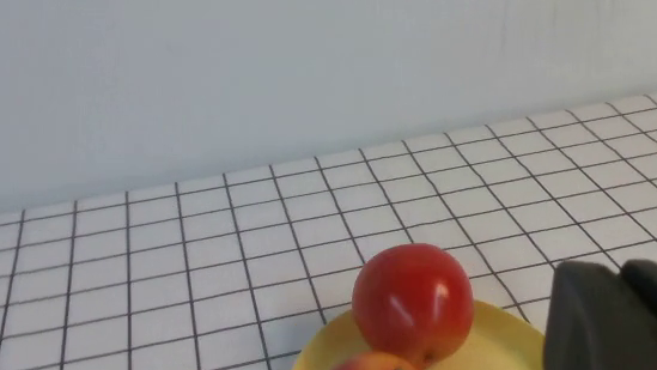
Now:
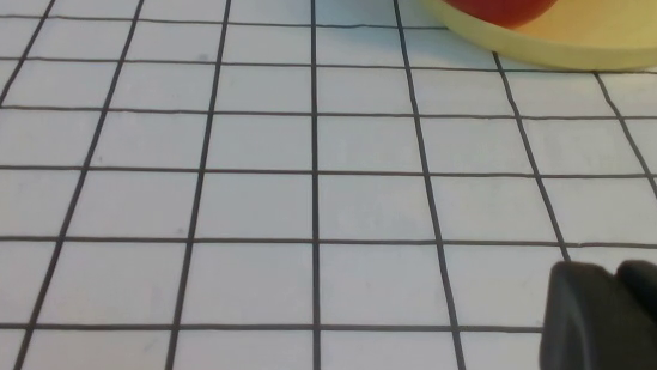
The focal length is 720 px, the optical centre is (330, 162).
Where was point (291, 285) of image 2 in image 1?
out of view
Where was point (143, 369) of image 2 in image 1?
out of view
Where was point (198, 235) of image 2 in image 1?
out of view
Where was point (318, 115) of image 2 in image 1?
out of view
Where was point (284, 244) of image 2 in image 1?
out of view
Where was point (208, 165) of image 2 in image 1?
out of view
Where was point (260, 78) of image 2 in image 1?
out of view
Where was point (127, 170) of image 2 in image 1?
out of view
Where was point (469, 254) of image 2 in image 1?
out of view
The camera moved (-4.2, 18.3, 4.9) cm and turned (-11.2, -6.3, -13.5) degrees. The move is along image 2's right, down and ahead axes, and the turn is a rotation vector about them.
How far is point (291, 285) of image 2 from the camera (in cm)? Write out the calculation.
Same point in image 1: out of view, so can't triangulate
Depth by eye: about 26.8 cm
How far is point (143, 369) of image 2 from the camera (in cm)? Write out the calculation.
Same point in image 1: out of view, so can't triangulate
Depth by eye: about 24.1 cm
